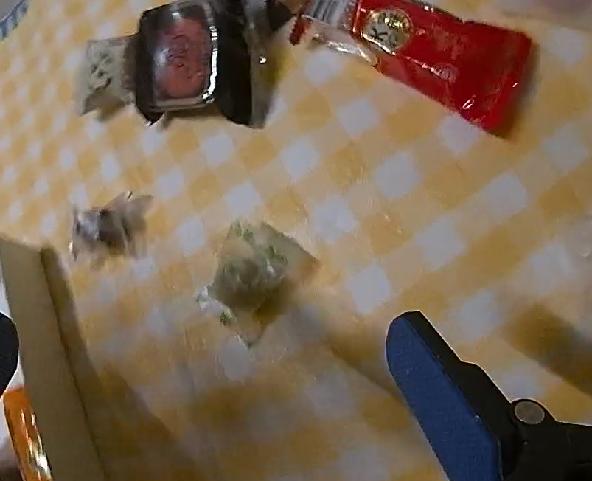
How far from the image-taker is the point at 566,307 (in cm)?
17.8

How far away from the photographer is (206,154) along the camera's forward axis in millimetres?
266

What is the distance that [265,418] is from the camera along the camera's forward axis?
0.22 m

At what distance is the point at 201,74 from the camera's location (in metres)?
0.24

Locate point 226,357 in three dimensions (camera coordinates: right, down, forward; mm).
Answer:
(-35, 63, 237)

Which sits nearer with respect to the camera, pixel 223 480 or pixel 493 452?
pixel 493 452

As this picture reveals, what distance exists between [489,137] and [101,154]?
0.832ft

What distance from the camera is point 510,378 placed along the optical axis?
0.18 meters

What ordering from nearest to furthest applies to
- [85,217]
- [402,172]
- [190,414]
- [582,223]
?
1. [582,223]
2. [402,172]
3. [190,414]
4. [85,217]

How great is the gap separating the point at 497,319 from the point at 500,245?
1.30 inches

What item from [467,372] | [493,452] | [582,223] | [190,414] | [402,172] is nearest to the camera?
[493,452]

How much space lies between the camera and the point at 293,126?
0.808ft

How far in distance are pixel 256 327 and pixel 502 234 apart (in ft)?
0.43

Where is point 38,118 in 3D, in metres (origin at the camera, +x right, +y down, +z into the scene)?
(-0.222, -0.105, 0.342)

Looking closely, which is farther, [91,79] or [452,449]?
[91,79]

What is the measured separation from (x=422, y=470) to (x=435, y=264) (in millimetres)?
96

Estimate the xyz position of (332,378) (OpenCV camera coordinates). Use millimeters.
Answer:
(19, 67, 214)

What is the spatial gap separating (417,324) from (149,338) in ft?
0.64

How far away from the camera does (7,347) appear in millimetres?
91

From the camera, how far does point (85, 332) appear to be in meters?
0.28

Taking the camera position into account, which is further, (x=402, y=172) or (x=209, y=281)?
(x=209, y=281)

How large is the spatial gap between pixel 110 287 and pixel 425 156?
206mm

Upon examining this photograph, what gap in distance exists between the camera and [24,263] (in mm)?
288
